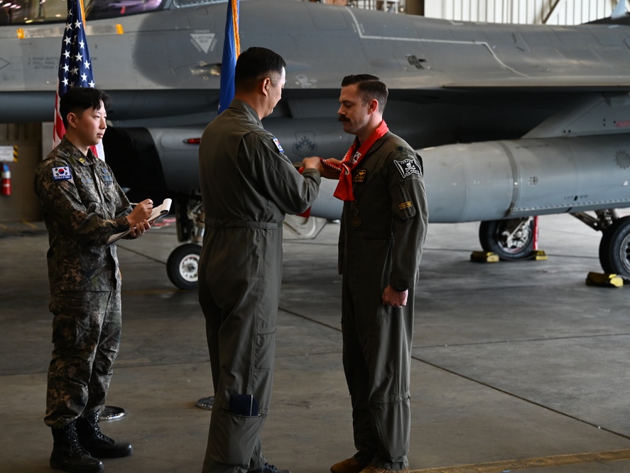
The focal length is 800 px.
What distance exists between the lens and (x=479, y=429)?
13.6 ft

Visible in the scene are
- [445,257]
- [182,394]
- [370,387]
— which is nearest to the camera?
[370,387]

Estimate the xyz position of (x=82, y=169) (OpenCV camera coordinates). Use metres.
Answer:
(-1.06, -0.30, 3.64)

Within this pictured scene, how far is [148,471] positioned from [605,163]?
6.37 metres

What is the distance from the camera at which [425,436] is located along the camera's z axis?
13.3 ft

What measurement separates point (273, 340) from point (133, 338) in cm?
341

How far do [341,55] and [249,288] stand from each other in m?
5.88

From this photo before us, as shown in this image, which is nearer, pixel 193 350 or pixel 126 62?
pixel 193 350

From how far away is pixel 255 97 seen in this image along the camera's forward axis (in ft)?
10.5

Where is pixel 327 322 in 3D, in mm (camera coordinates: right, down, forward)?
(111, 748, 6974)

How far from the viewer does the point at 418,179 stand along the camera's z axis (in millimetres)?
3416

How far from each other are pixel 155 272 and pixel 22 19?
368cm

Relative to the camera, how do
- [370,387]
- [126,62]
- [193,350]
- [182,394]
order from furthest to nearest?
[126,62] → [193,350] → [182,394] → [370,387]

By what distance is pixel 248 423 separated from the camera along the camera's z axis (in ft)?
10.2

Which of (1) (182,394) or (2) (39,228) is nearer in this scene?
(1) (182,394)

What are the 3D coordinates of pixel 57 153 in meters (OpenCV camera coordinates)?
(-1.16, -0.37, 3.60)

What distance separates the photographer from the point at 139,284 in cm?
908

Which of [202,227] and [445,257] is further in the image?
[445,257]

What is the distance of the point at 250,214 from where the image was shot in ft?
10.2

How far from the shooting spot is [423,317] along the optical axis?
7216 millimetres

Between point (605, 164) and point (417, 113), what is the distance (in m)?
2.13

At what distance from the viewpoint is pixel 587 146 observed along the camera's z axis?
27.8 feet

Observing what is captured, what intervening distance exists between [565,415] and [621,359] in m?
1.53
